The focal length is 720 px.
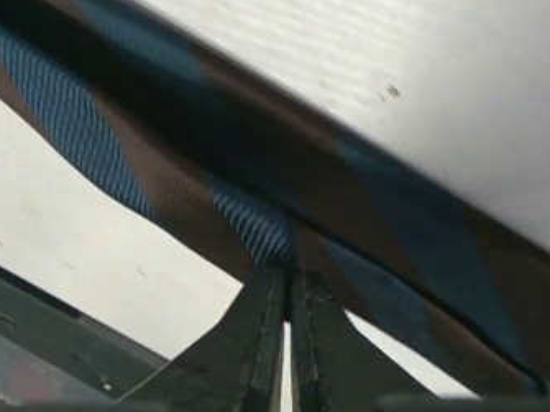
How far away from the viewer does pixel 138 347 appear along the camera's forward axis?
36.5 cm

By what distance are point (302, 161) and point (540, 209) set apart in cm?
4.7

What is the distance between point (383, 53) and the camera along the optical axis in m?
0.119

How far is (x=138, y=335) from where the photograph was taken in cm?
34.3

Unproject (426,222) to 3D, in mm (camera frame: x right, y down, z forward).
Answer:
(30, 3, 140)

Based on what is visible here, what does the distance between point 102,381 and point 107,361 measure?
5.1 centimetres

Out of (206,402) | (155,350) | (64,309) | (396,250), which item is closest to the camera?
(206,402)

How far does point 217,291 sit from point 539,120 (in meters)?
0.152

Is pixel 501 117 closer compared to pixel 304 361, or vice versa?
pixel 304 361

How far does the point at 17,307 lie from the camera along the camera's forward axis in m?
0.428

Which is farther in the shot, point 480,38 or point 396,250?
point 396,250

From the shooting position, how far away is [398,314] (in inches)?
6.45

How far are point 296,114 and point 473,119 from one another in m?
0.036

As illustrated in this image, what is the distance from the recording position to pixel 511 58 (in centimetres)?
10.6

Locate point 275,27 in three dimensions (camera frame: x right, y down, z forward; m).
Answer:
(0.000, -0.032, 0.127)

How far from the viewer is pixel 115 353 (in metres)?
0.397

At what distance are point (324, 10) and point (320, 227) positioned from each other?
52 millimetres

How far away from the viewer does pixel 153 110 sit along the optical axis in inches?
6.14

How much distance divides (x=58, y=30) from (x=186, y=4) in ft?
0.110

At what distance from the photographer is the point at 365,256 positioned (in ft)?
0.502

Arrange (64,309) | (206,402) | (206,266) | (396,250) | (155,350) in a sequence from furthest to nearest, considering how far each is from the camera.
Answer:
(64,309), (155,350), (206,266), (396,250), (206,402)

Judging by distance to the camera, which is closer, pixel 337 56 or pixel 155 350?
pixel 337 56

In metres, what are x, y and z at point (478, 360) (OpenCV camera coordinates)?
(0.047, 0.035, 0.162)
